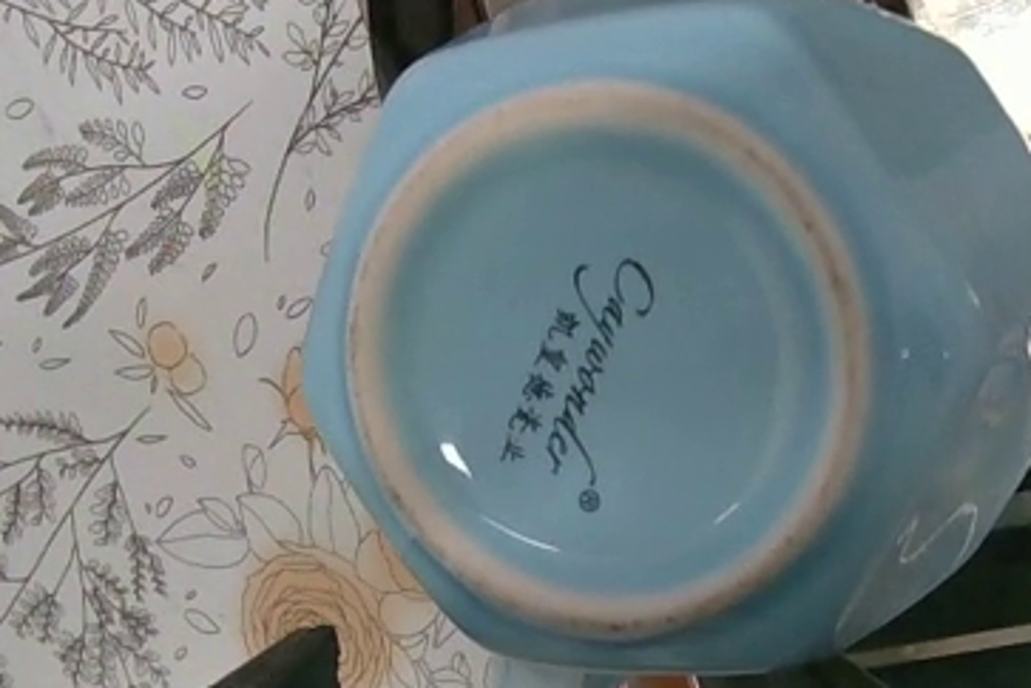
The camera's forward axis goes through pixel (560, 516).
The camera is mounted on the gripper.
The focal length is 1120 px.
Find the blue mug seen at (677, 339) in the camera frame (x right, y up, z backward) and report its coordinates in cm. -> [1.0, 1.5, -9.3]
